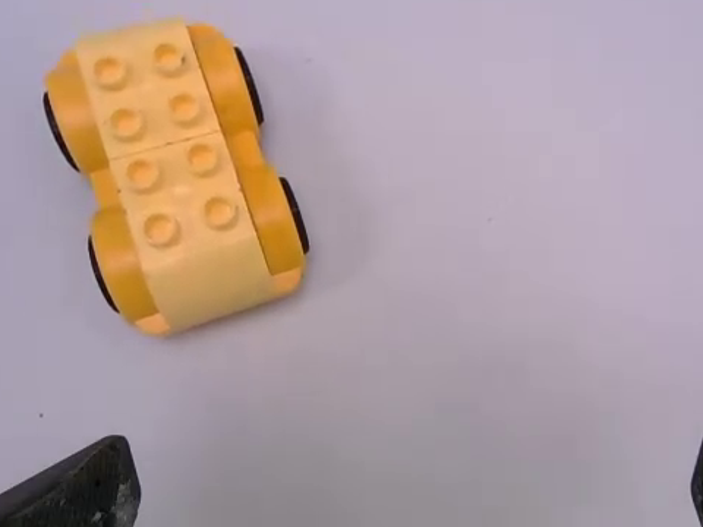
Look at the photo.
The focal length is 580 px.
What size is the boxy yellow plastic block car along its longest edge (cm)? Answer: 8.8 cm
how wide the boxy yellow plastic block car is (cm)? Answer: 5.0 cm
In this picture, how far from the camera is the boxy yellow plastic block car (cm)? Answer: 15.8 cm
